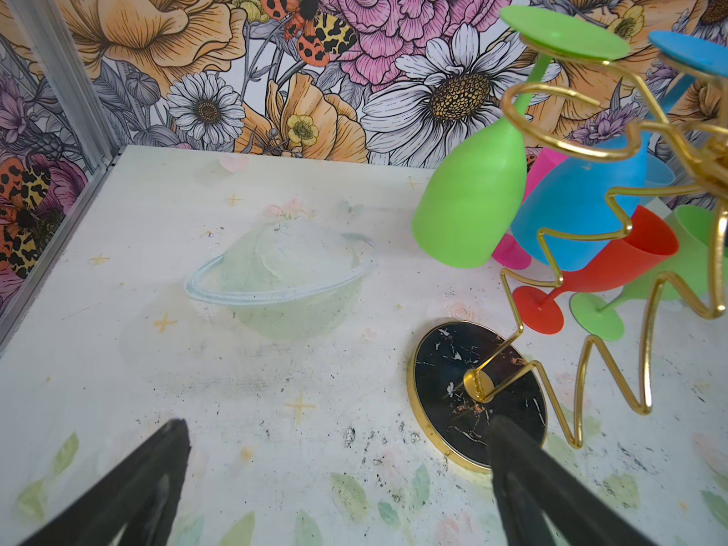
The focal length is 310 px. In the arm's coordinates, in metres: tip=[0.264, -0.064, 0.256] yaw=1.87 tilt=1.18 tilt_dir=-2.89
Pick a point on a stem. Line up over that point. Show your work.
Stem: pixel (536, 71)
Where the gripper would land: (301, 510)
Error right in the picture ≈ 0.126 m
Error up in the picture ≈ 0.195 m
Picture right, in the arm's axes = (cos(yaw), sin(yaw)) = (cos(1.87), sin(1.87)) = (-0.295, 0.956)
Picture up, in the arm's axes = (-sin(yaw), cos(yaw)) = (-0.956, -0.295)
Move = error right × picture right + error up × picture up = 0.126 × (-0.295, 0.956) + 0.195 × (-0.956, -0.295) = (-0.224, 0.063) m
New position = tip + move = (0.264, -0.064) + (-0.224, 0.063) = (0.040, -0.001) m
Distance to move = √((-0.224)² + 0.063²) = 0.233 m
Lined up before the move (within 0.02 m)? 0.233 ≥ 0.02, so no
